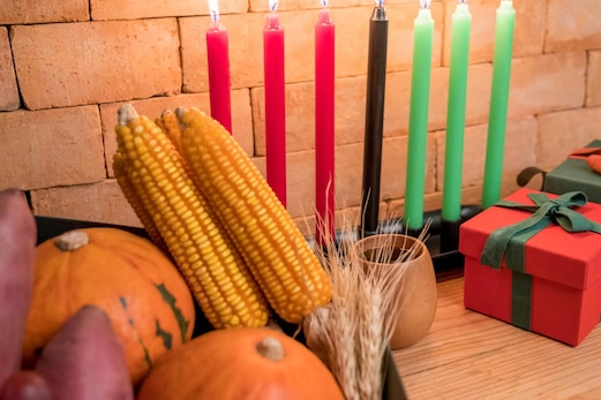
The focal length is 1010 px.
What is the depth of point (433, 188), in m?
1.259
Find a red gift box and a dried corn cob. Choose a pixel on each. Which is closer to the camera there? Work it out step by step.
Red gift box: pixel (549, 264), depth ≈ 94.8 cm
Dried corn cob: pixel (189, 225), depth ≈ 81.4 cm
Compare the depths: 81.4 < 94.8
Answer: dried corn cob
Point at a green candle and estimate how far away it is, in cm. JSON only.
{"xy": [418, 111], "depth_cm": 103.2}
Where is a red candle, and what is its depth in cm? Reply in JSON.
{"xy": [323, 115], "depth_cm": 98.4}
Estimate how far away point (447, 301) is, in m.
1.043
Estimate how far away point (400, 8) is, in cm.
116.8
